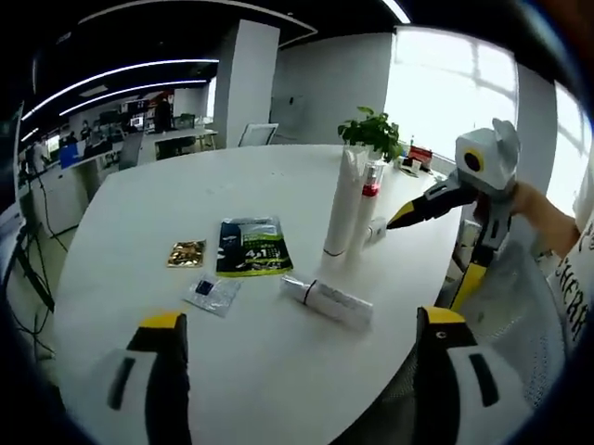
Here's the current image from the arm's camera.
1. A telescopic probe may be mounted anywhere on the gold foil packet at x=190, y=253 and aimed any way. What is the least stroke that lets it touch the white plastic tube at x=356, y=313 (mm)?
130 millimetres.
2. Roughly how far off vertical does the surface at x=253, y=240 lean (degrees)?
88°.
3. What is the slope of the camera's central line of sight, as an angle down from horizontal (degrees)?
31°.
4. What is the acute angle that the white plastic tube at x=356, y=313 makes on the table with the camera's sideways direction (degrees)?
29°.
